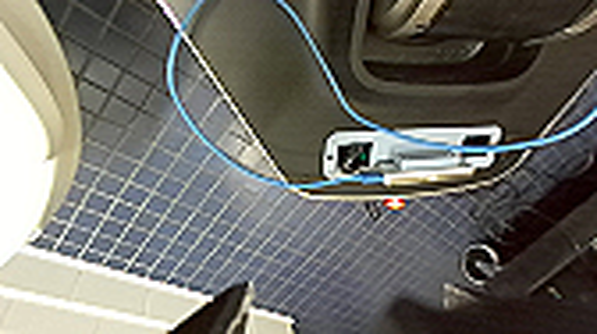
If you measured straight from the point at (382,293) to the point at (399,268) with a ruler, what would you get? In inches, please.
roughly 4.7 in
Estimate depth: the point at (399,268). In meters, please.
roughly 1.070 m
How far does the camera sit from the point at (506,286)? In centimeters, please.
roughly 96.3 cm
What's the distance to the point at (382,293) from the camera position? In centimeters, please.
roughly 111.5 cm
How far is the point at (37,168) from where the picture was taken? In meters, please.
roughly 0.197 m
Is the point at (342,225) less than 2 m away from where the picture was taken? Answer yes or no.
yes
